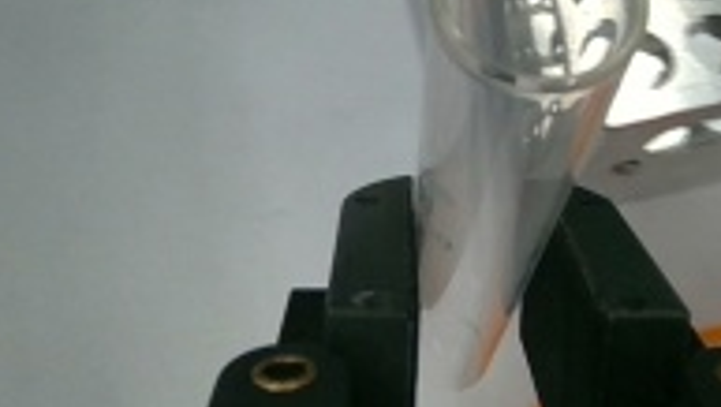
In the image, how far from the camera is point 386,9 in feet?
1.011

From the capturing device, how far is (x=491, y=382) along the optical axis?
0.854 ft

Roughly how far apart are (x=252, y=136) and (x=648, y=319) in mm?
234

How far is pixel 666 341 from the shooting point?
70 mm

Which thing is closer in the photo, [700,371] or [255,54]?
[700,371]

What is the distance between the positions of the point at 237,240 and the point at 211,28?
8.5 centimetres

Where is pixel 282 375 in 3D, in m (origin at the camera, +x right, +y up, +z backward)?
(-0.007, -0.015, -0.071)

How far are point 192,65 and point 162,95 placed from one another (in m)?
0.016

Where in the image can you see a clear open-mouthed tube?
[513,128]

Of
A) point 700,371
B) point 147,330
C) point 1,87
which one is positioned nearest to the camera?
point 700,371

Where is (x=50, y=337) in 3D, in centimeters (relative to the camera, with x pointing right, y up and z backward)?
(-10.1, -4.4, -27.0)

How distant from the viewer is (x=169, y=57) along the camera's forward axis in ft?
0.997

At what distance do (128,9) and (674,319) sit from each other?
0.922 feet

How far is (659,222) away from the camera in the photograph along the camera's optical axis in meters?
0.277

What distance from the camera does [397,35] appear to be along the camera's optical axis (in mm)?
304

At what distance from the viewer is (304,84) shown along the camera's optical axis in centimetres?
29.9

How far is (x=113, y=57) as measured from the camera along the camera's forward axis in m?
0.304
